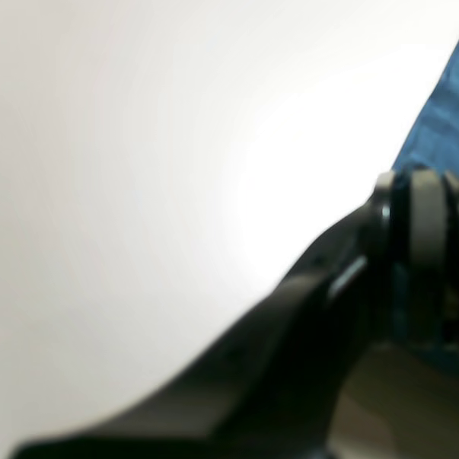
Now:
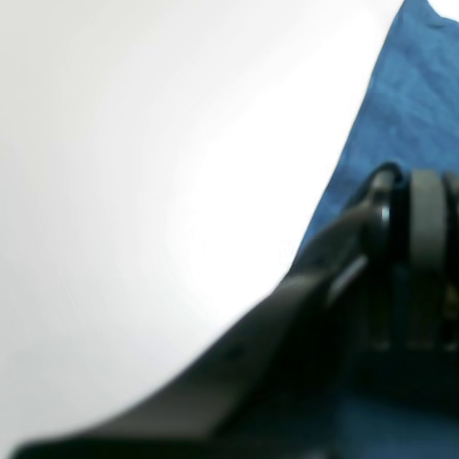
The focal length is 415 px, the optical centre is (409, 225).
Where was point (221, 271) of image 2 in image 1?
[347, 142]
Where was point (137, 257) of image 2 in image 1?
[288, 120]
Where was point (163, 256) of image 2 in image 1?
[307, 123]
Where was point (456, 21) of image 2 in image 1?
out of view
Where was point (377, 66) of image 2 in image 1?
out of view
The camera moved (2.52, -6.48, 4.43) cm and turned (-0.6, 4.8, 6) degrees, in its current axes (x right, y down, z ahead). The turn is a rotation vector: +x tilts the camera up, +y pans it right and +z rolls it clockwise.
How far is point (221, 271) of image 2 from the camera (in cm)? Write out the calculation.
Same point in image 1: (347, 142)
Lens distortion: small
Without the rotation = (347, 142) rotated by (0.6, -4.8, -6) degrees = (302, 145)
Shift in y = 145 - 271 = -126 px
Pixels from centre = 145 - 225 = -80 px
Depth = (focal length × move down - pixels from centre × move ahead) / shift = (415 × (-6.48) - (-80) × 4.43) / (-126) = (-2689.2 - (-354.4)) / (-126) = -2334.8 / (-126) = 18.5 cm
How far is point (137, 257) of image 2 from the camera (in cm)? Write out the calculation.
Same point in image 1: (288, 120)
Lens distortion: small
Without the rotation = (288, 120) rotated by (0.6, -4.8, -6) degrees = (238, 128)
Shift in y = 128 - 257 = -129 px
Pixels from centre = 128 - 225 = -97 px
Depth = (focal length × move down - pixels from centre × move ahead) / shift = (415 × (-6.48) - (-97) × 4.43) / (-129) = (-2689.2 - (-429.71)) / (-129) = -2259.49 / (-129) = 17.5 cm
